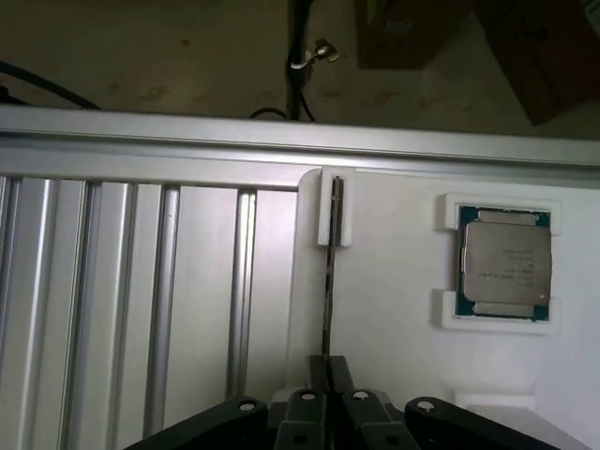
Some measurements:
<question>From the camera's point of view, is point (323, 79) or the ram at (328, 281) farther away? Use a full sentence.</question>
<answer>Comparing the ram at (328, 281) with point (323, 79), the object at greater depth is point (323, 79).</answer>
